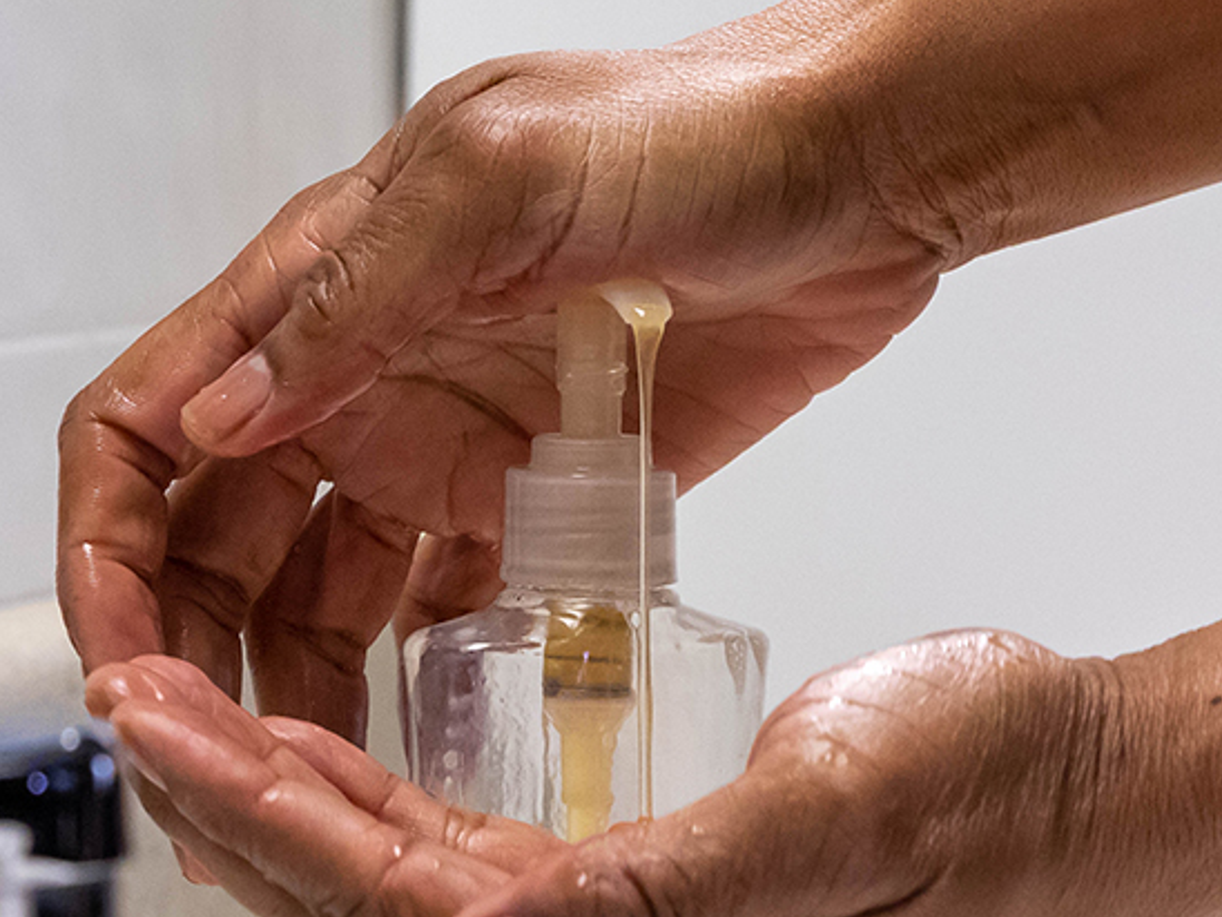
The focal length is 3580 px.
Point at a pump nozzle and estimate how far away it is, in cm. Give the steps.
Position in the image: (589, 367)
Edges: (587, 291), (592, 438)
Apparent span = sqrt((592 - 587)^2 + (438 - 291)^2) = 147 px
Physical span: about 2.5 cm
Distance = focal length * physical span / apparent span = 3580 * 2.5 / 147 = 60.9 cm
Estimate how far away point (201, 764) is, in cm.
51.4
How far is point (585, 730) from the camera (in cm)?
59.3
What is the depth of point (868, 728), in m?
0.515
